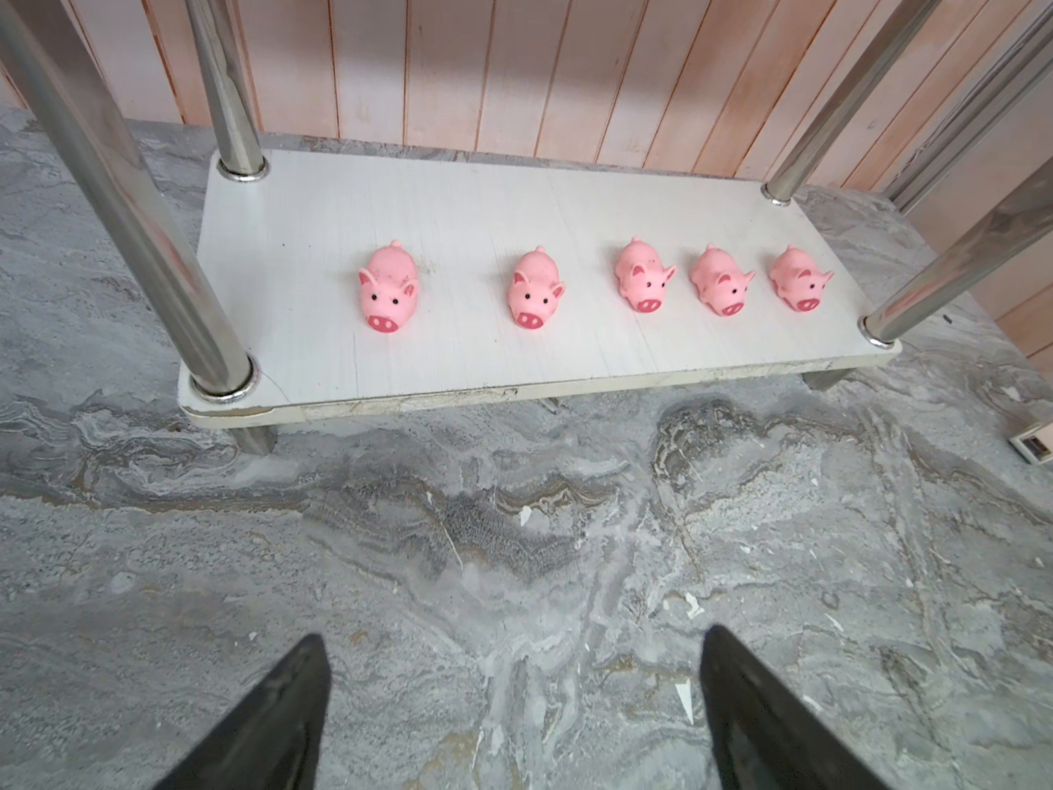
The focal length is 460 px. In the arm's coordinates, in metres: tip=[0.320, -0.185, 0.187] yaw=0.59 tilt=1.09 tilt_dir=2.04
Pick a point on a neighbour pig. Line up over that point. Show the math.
Neighbour pig: at (644, 274)
Going straight down, the gripper lands at: (442, 700)
Error right in the image ≈ 0.103 m
Error up in the image ≈ 0.215 m
Image right, in the arm's axes = (cos(yaw), sin(yaw)) = (cos(0.59), sin(0.59)) = (0.831, 0.556)
Image up, in the arm's axes = (-sin(yaw), cos(yaw)) = (-0.556, 0.831)
Move = error right · image right + error up · image up = 0.103 · (0.831, 0.556) + 0.215 · (-0.556, 0.831) = (-0.034, 0.236) m
Goal = tip + move = (0.320, -0.185) + (-0.034, 0.236) = (0.286, 0.051) m
Length of the move = √((-0.034)² + 0.236²) = 0.238 m
Lined up to begin with (within 0.02 m)? 0.238 ≥ 0.02, so no
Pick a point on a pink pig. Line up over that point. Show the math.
Pink pig: at (388, 281)
Going straight down, the gripper lands at: (442, 700)
Error right in the image ≈ -0.053 m
Error up in the image ≈ 0.175 m
Image right, in the arm's axes = (cos(yaw), sin(yaw)) = (cos(0.59), sin(0.59)) = (0.831, 0.556)
Image up, in the arm's axes = (-sin(yaw), cos(yaw)) = (-0.556, 0.831)
Move = error right · image right + error up · image up = -0.053 · (0.831, 0.556) + 0.175 · (-0.556, 0.831) = (-0.141, 0.116) m
Goal = tip + move = (0.320, -0.185) + (-0.141, 0.116) = (0.179, -0.069) m
Length of the move = √((-0.141)² + 0.116²) = 0.183 m
Lined up to begin with (within 0.02 m)? 0.183 ≥ 0.02, so no
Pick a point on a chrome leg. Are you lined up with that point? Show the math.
Chrome leg: at (219, 49)
Going straight down, the gripper lands at: (442, 700)
Error right in the image ≈ -0.155 m
Error up in the image ≈ 0.270 m
Image right, in the arm's axes = (cos(yaw), sin(yaw)) = (cos(0.59), sin(0.59)) = (0.831, 0.556)
Image up, in the arm's axes = (-sin(yaw), cos(yaw)) = (-0.556, 0.831)
Move = error right · image right + error up · image up = -0.155 · (0.831, 0.556) + 0.270 · (-0.556, 0.831) = (-0.279, 0.138) m
Goal = tip + move = (0.320, -0.185) + (-0.279, 0.138) = (0.041, -0.047) m
Length of the move = √((-0.279)² + 0.138²) = 0.311 m
Lined up (within 0.02 m)? 0.311 ≥ 0.02, so no
